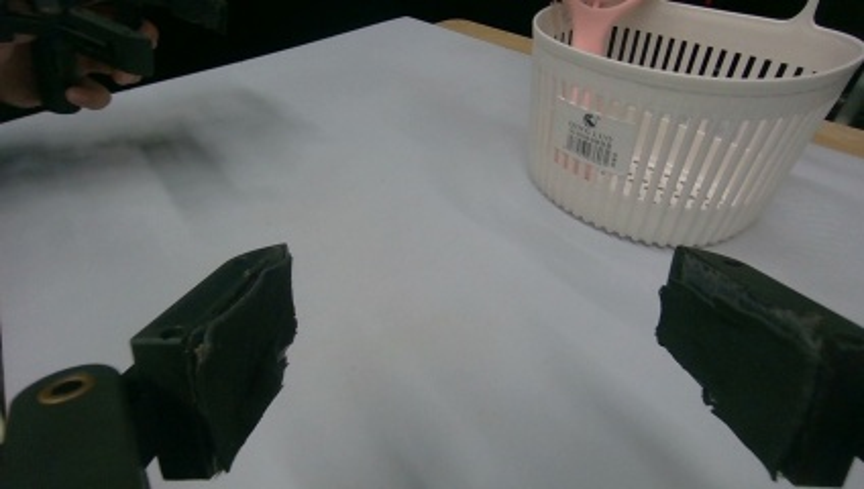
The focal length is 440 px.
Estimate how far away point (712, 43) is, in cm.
26.3
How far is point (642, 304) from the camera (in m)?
0.224
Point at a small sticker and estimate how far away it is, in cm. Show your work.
Position in the image: (596, 137)
Edge pixels: (583, 162), (601, 114)
Span in the image = √((601 − 583)² + (162 − 114)²) = 51 px
Real span ≈ 2.8 cm
Depth = focal length × real span / span in the image = 440 × 2.8 / 51 = 24.2 cm
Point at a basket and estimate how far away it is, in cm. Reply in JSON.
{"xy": [675, 121], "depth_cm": 20.1}
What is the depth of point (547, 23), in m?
0.275
